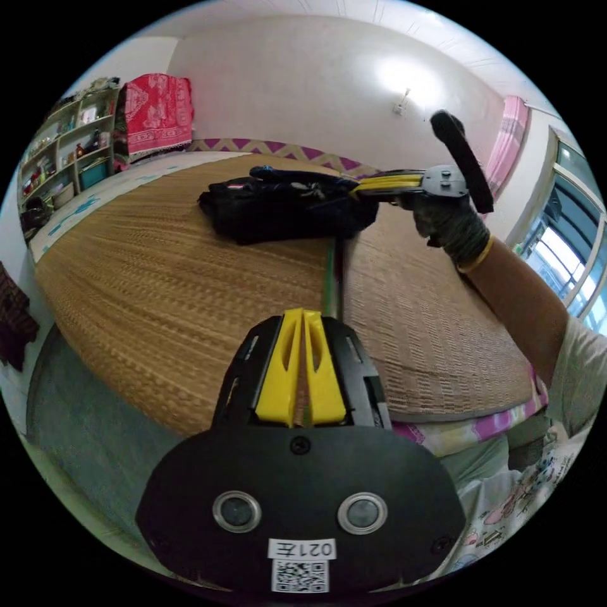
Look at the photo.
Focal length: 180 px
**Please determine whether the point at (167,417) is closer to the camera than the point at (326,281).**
yep

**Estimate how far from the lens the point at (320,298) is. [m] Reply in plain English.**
I'd say 0.322 metres.

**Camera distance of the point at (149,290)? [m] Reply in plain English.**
Somewhere near 0.231 metres.

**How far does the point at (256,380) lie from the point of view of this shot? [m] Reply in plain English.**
Its depth is about 0.073 metres.

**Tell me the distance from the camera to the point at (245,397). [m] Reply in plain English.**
0.066 metres or so.

